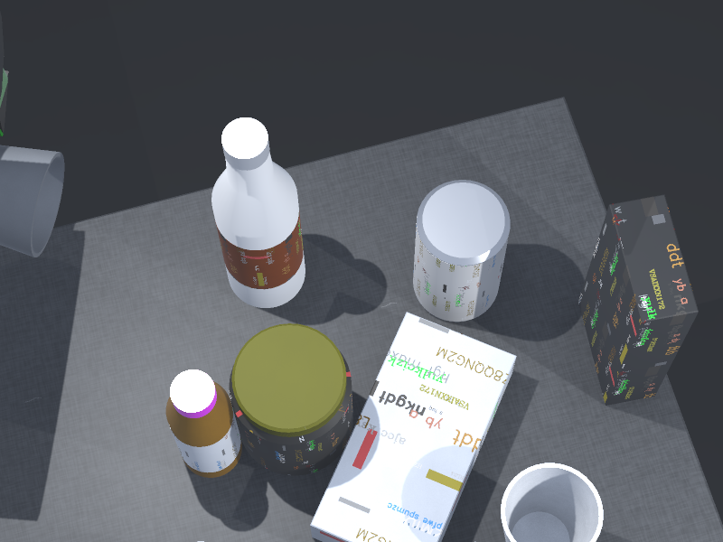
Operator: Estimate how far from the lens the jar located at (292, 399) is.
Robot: That's 1.13 m.
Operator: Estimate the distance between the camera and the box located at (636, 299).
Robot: Depth: 1.07 m.
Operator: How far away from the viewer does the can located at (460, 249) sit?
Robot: Estimated at 1.15 m.
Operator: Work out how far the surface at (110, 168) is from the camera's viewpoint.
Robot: That's 2.13 m.
